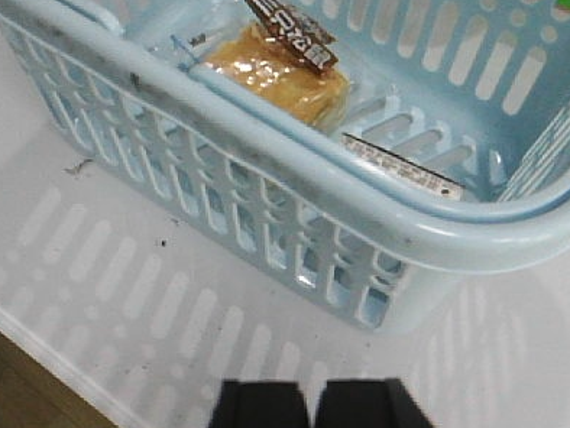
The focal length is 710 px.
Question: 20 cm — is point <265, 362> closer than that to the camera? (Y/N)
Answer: N

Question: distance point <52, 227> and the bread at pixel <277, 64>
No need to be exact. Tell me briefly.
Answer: Roughly 16 cm.

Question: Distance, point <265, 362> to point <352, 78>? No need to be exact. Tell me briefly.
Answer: Roughly 20 cm.

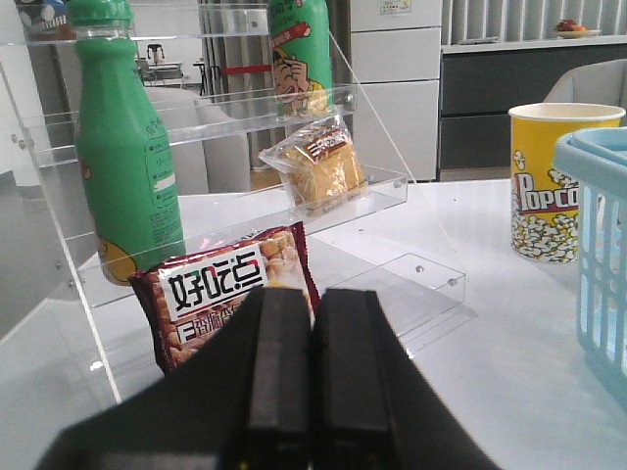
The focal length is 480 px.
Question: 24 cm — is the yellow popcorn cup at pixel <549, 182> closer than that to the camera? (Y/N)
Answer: N

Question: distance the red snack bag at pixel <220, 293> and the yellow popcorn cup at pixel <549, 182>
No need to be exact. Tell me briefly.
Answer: Roughly 40 cm.

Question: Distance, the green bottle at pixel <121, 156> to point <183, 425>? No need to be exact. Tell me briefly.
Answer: Roughly 31 cm.

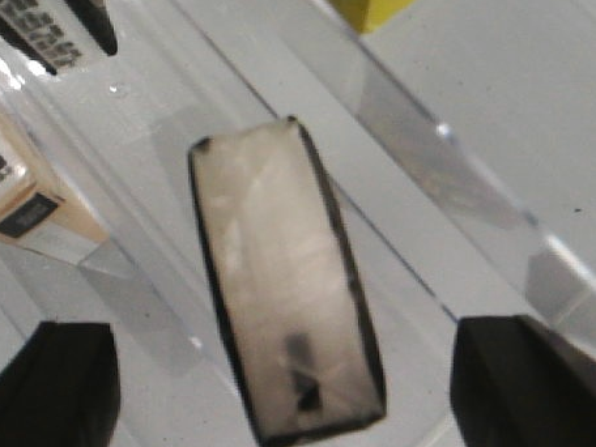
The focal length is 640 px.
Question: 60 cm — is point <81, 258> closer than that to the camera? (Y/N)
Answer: Y

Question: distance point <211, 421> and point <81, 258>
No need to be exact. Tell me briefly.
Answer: Roughly 8 cm.

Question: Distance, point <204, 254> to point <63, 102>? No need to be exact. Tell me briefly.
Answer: Roughly 18 cm.

